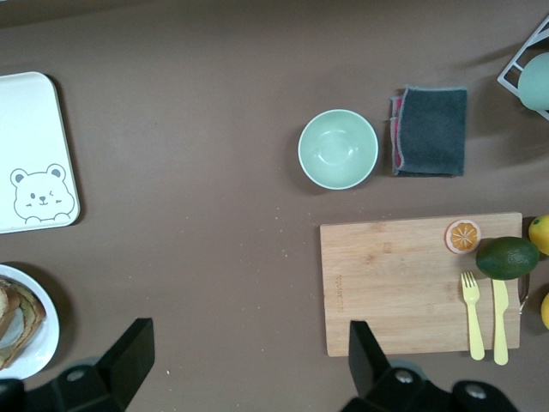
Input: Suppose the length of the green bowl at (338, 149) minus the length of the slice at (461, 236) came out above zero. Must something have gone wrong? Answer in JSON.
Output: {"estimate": "no"}
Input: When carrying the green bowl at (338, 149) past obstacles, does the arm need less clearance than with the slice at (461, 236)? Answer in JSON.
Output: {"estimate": "no"}
